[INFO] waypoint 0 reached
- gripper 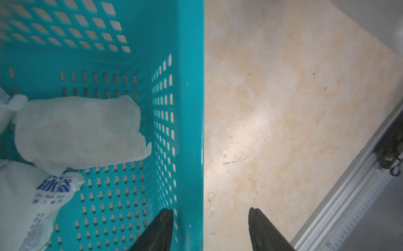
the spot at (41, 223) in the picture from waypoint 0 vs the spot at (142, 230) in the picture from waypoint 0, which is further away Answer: It would be the spot at (142, 230) in the picture from waypoint 0.
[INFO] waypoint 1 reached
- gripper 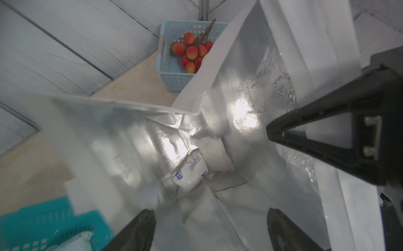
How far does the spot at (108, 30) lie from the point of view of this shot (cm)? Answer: Around 38.4 centimetres.
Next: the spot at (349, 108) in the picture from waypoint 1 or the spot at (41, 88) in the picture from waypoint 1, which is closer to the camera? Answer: The spot at (349, 108) in the picture from waypoint 1 is closest.
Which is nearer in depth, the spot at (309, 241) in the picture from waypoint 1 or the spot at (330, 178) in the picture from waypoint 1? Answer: The spot at (309, 241) in the picture from waypoint 1, I think.
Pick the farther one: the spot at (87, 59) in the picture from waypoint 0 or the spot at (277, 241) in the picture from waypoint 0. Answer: The farther one is the spot at (87, 59) in the picture from waypoint 0.
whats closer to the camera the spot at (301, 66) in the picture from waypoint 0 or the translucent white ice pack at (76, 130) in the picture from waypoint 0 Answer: Looks like the translucent white ice pack at (76, 130) in the picture from waypoint 0.
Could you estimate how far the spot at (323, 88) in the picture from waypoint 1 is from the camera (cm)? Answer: Looks like 9.5 centimetres.
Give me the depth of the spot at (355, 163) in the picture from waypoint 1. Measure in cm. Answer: About 8.5 centimetres.
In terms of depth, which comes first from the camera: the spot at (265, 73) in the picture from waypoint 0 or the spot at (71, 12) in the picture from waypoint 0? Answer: The spot at (71, 12) in the picture from waypoint 0, I think.
